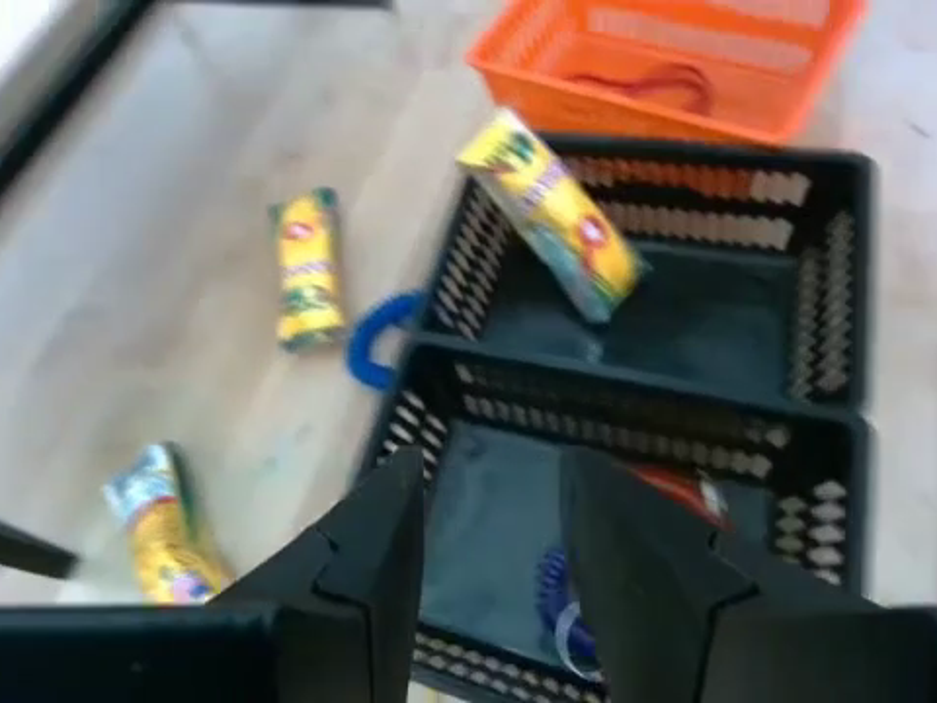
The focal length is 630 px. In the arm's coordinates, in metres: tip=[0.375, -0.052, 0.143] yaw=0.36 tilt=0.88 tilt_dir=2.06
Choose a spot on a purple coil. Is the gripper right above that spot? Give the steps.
Purple coil: at (555, 596)
Going straight down, the gripper lands at: (519, 605)
Gap right in the image ≈ 0.013 m
Gap up in the image ≈ 0.000 m
Image right, in the arm's axes = (cos(yaw), sin(yaw)) = (cos(0.36), sin(0.36)) = (0.936, 0.352)
Image up, in the arm's axes = (-sin(yaw), cos(yaw)) = (-0.352, 0.936)
Move = gap right * image right + gap up * image up = 0.013 * (0.936, 0.352) + 0.000 * (-0.352, 0.936) = (0.012, 0.005) m
Target = tip + move = (0.375, -0.052) + (0.012, 0.005) = (0.387, -0.047) m
Length of the move = sqrt(0.012^2 + 0.005^2) = 0.013 m
Lined up (within 0.02 m)? 0.013 < 0.02, so yes
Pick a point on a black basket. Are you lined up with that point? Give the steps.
Black basket: at (742, 321)
Going straight down, the gripper lands at: (519, 605)
Gap right in the image ≈ 0.104 m
Gap up in the image ≈ 0.112 m
Image right, in the arm's axes = (cos(yaw), sin(yaw)) = (cos(0.36), sin(0.36)) = (0.936, 0.352)
Image up, in the arm's axes = (-sin(yaw), cos(yaw)) = (-0.352, 0.936)
Move = gap right * image right + gap up * image up = 0.104 * (0.936, 0.352) + 0.112 * (-0.352, 0.936) = (0.058, 0.141) m
Target = tip + move = (0.375, -0.052) + (0.058, 0.141) = (0.433, 0.089) m
Length of the move = sqrt(0.058^2 + 0.141^2) = 0.152 m
Lined up (within 0.02 m)? 0.152 >= 0.02, so no
